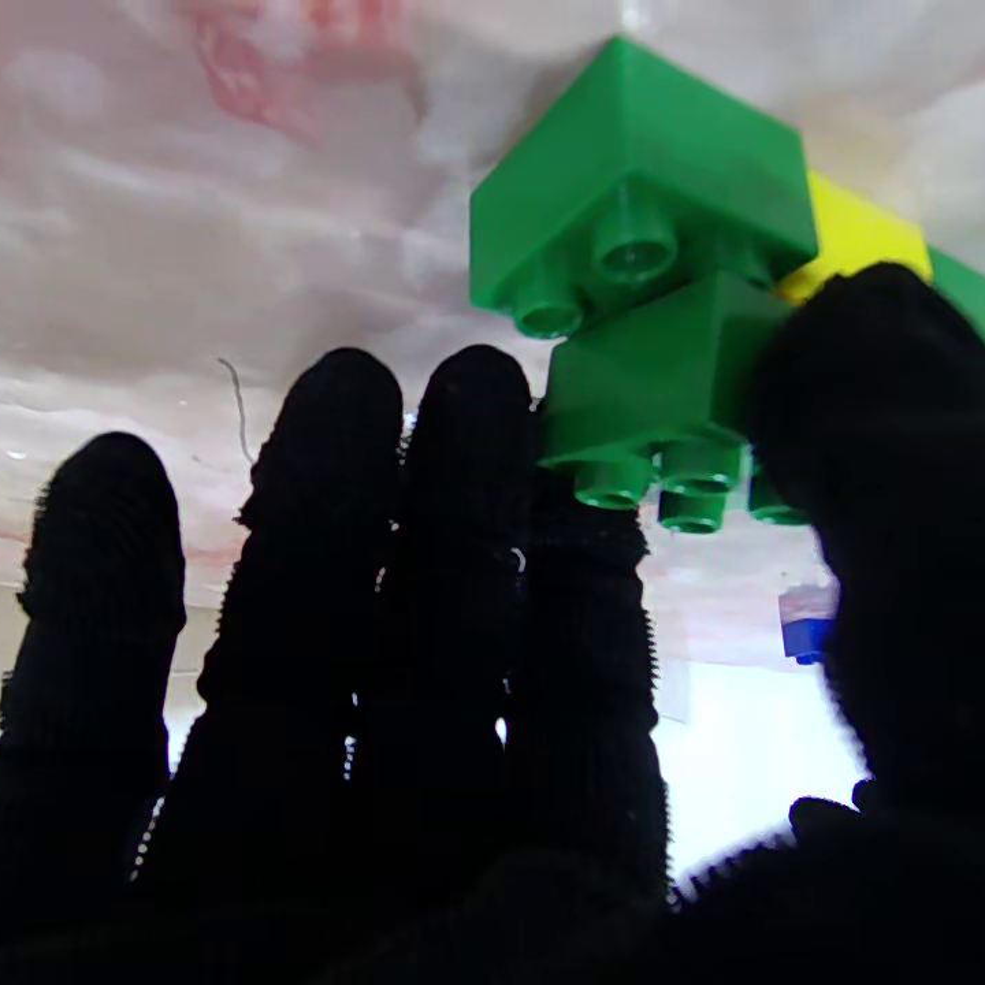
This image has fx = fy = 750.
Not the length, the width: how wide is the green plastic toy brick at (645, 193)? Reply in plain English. Probably around 2.8 cm.
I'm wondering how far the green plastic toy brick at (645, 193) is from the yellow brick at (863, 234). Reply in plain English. Estimated: 4.5 cm.
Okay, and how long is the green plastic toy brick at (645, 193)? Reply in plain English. Maybe 4.2 cm.
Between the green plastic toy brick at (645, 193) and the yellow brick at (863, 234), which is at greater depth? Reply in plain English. Probably the yellow brick.
